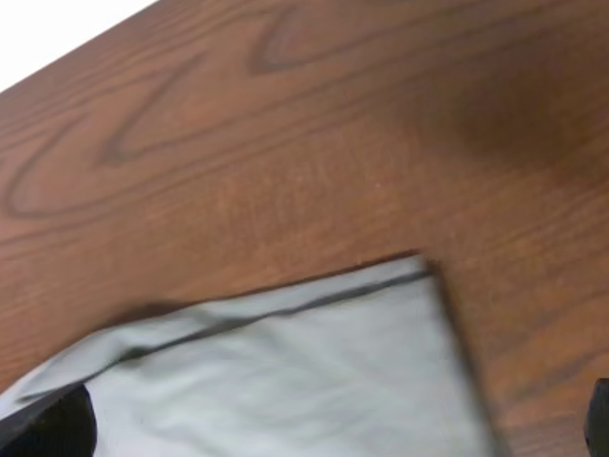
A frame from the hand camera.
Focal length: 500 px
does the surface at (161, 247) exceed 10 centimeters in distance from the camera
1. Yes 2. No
1. Yes
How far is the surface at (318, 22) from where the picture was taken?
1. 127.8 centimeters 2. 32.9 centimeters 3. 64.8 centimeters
2. 32.9 centimeters
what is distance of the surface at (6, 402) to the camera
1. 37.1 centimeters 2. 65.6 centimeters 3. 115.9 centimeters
1. 37.1 centimeters
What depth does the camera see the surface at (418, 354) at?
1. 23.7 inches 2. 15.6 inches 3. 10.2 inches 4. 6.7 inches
3. 10.2 inches
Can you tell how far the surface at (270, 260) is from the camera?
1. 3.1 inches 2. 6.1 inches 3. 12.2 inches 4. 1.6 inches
3. 12.2 inches
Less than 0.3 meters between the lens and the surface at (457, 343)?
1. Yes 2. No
1. Yes
